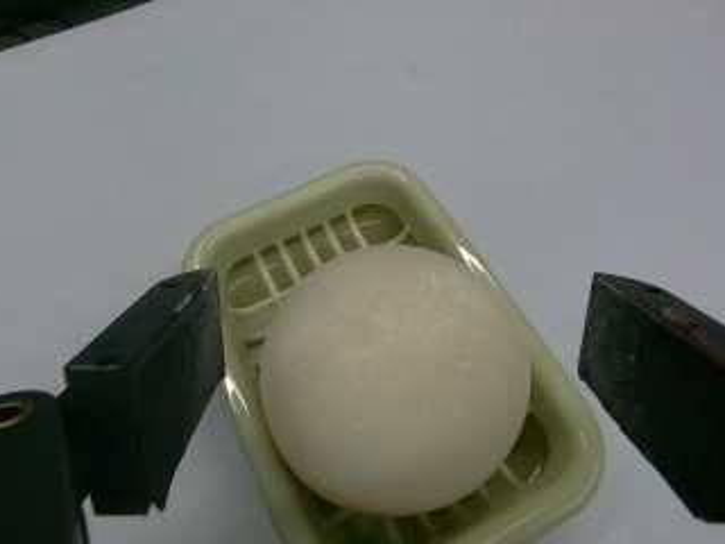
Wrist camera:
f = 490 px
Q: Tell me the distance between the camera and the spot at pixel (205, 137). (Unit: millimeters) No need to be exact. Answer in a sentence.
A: Measured from the camera, the spot at pixel (205, 137) is 217 mm away.
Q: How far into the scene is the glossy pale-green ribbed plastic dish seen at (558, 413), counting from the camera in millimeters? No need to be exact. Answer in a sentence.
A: The range from the camera to the glossy pale-green ribbed plastic dish seen at (558, 413) is 128 mm.
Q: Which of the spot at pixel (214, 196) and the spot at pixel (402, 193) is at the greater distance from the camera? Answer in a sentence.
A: Measured from the camera, the farther of the spot at pixel (214, 196) and the spot at pixel (402, 193) is the spot at pixel (214, 196).
